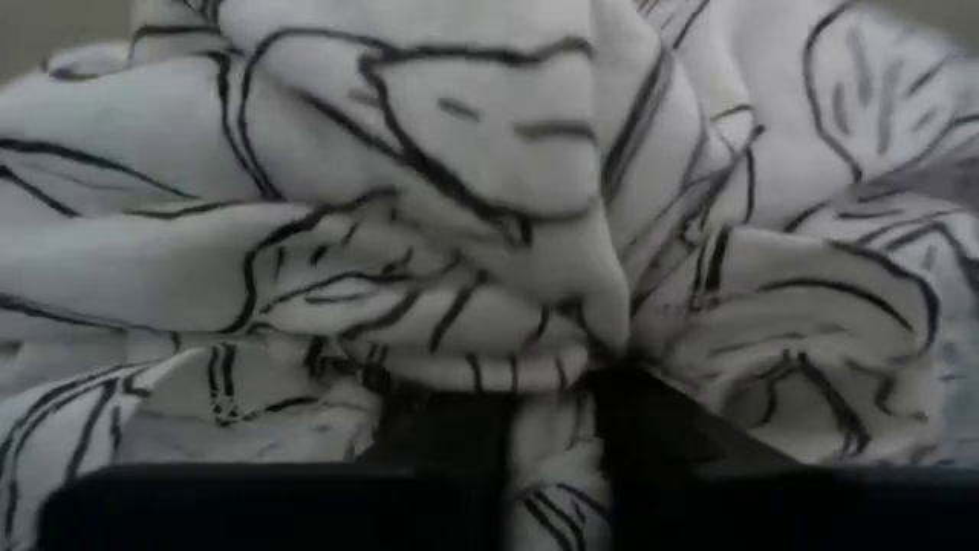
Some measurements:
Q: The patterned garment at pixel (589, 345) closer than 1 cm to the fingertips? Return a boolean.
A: False
